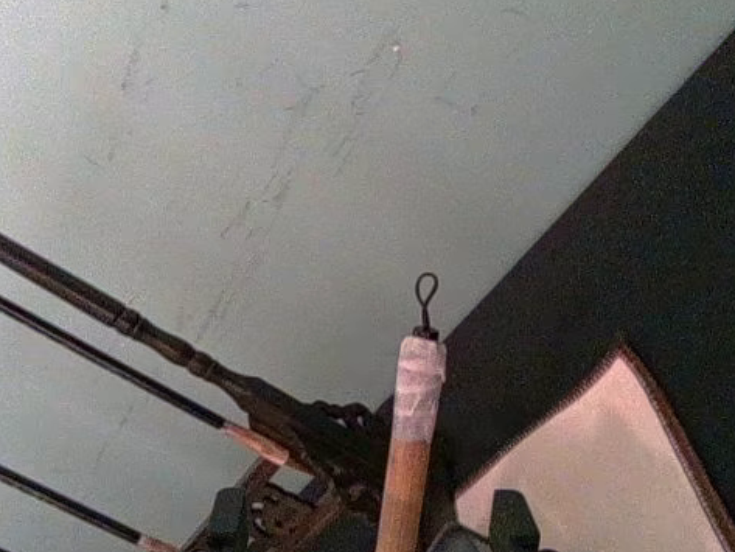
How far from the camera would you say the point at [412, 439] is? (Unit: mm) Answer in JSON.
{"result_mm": 189}
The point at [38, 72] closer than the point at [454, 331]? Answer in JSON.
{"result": true}
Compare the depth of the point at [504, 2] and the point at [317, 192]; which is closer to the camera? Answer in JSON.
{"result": "point at [504, 2]"}
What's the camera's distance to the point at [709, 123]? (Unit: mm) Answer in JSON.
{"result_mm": 333}
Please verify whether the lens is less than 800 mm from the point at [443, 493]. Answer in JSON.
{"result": true}
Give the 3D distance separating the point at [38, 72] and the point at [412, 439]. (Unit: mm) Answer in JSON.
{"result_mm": 356}
